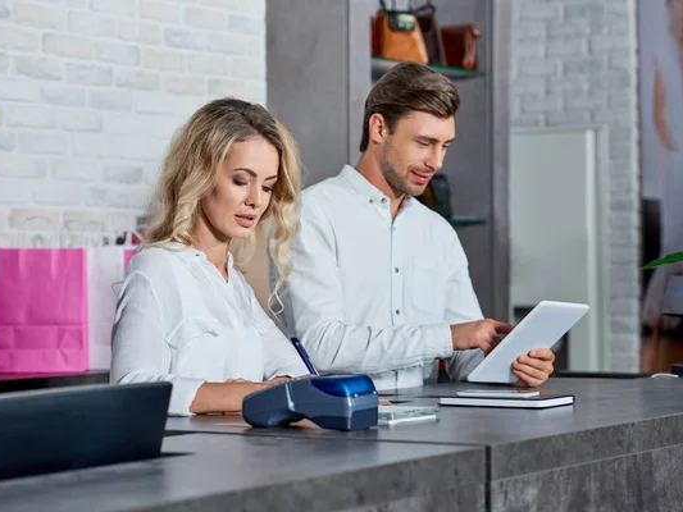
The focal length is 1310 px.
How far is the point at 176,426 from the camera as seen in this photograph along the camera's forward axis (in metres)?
2.23

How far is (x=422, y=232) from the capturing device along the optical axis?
3.73m

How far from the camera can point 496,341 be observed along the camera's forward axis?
3208 mm

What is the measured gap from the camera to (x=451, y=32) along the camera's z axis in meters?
5.16

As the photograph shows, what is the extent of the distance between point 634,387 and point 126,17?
213cm

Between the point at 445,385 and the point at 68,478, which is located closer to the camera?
the point at 68,478

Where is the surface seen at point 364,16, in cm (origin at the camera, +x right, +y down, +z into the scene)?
(8, -85, 460)

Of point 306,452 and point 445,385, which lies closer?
point 306,452

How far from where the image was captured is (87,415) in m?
1.65

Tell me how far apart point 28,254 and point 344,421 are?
1926mm

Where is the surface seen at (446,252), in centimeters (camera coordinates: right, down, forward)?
(30, -1, 378)

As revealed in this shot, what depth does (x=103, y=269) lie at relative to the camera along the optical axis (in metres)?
3.79

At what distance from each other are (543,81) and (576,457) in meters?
5.13

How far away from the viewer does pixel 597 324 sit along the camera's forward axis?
6779mm

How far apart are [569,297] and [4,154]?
3696 millimetres

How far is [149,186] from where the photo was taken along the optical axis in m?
4.34

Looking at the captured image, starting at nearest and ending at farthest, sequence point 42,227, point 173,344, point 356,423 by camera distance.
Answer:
point 356,423 → point 173,344 → point 42,227

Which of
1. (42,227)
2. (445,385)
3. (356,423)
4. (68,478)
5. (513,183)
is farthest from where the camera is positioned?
(513,183)

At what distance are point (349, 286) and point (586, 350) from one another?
3.45 m

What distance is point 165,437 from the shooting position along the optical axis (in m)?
2.06

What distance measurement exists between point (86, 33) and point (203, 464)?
2.71 m

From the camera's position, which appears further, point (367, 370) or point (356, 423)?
point (367, 370)

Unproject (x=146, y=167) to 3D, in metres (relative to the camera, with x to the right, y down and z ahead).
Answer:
(-0.65, -0.30, 4.34)
